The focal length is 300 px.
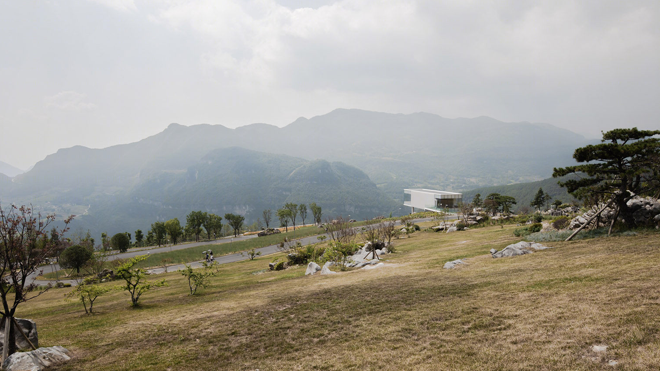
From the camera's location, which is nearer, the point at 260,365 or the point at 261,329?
the point at 260,365

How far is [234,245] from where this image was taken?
5987 cm

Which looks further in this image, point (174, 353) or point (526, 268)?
point (526, 268)

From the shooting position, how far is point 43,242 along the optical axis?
30.4 ft

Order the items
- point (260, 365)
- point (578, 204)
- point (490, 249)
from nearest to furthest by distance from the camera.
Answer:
point (260, 365), point (490, 249), point (578, 204)

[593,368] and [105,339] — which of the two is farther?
[105,339]

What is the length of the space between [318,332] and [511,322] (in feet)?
17.0

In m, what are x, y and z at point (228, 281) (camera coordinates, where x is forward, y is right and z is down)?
(23.07, -7.94, 7.56)

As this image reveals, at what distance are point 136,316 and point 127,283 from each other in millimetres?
2993

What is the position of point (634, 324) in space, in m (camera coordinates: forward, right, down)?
(6.25, 6.36, 2.91)

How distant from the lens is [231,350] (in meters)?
8.17

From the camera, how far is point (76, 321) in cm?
1284

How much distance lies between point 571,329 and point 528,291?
3336 millimetres

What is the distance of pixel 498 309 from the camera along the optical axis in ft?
28.1

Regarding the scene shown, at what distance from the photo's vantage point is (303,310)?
36.7 ft

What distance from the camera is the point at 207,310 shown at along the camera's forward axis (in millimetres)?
12541

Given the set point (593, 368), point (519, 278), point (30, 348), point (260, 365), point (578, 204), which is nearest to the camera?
point (593, 368)

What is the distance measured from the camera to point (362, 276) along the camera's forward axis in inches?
686

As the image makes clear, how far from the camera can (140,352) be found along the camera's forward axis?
8.32 metres

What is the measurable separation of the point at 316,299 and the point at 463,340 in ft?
22.6

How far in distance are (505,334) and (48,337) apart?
47.8 ft

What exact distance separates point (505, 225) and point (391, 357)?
39.0 m

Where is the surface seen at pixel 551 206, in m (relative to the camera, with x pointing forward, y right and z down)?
(73.87, 54.44, 5.31)
